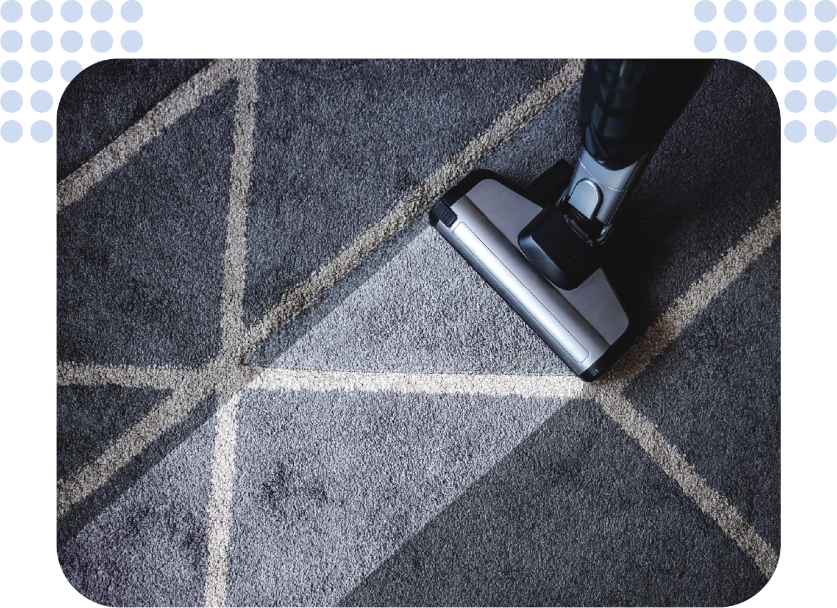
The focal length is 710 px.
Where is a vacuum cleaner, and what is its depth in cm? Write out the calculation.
Pixel: (572, 210)
Edges: (522, 316), (645, 60)
Apparent span = sqrt((645 - 522)^2 + (316 - 60)^2) = 284 px
True span ≈ 29.2 cm
Depth = focal length * true span / apparent span = 710 * 29.2 / 284 = 73.0 cm
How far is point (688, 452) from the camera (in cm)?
76.8
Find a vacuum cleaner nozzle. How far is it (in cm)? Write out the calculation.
Pixel: (520, 282)
Edges: (461, 181), (614, 360)
Apparent span = sqrt((614 - 461)^2 + (360 - 181)^2) = 235 px
True span ≈ 24.8 cm
Depth = focal length * true span / apparent span = 710 * 24.8 / 235 = 74.9 cm
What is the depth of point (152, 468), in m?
0.778
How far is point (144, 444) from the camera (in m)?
0.780
